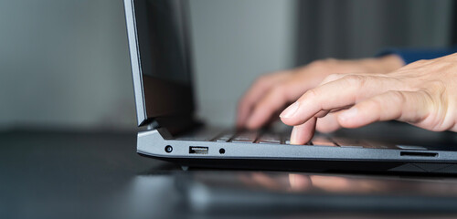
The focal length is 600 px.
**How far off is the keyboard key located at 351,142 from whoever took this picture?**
34.1 cm.

